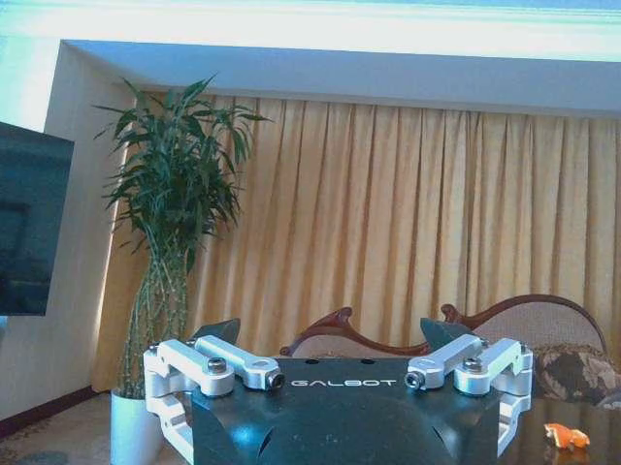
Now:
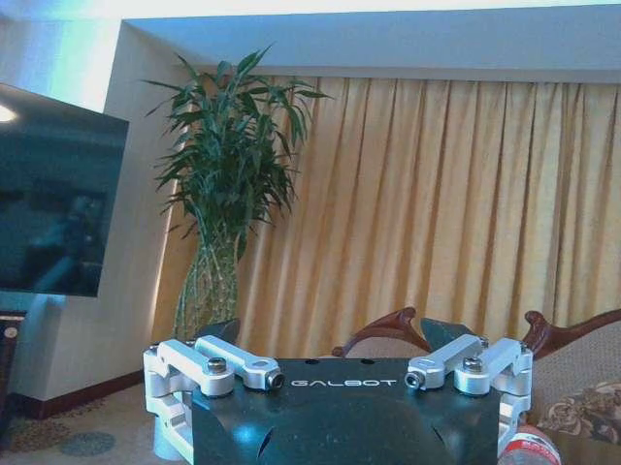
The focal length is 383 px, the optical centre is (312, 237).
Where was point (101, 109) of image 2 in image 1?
[41, 129]
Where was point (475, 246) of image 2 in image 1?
[401, 251]
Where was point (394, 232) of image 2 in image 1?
[331, 240]
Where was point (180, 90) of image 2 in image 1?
[125, 112]
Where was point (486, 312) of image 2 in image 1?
[412, 307]
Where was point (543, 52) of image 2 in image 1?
[448, 87]
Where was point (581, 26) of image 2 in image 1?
[473, 71]
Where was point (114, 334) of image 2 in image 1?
[59, 353]
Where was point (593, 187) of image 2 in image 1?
[492, 198]
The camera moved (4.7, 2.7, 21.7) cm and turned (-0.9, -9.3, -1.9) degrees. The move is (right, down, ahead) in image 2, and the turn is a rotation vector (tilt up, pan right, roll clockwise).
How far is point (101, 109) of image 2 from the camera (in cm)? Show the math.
Match in image 1: (41, 129)
Lens distortion: small
With the camera's turn undone = (41, 129) rotated by (0.9, 9.3, 1.9) degrees = (128, 125)
Shift in x = 128 - 101 = 27 px
Pixels from centre = 128 - 312 = -184 px
Depth = (focal length * move right - pixels from centre * move ahead) / shift = (383 * 4.7 - (-184) * 21.7) / 27 = (1800.1 - (-3992.8)) / 27 = 5792.9 / 27 = 214.6 cm
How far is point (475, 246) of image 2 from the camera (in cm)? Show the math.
Match in image 1: (401, 251)
Lens distortion: small
With the camera's turn undone = (401, 251) rotated by (0.9, 9.3, 1.9) degrees = (469, 250)
Shift in x = 469 - 475 = -6 px, too small to triangulate
Estimated depth ~ 231.9 cm
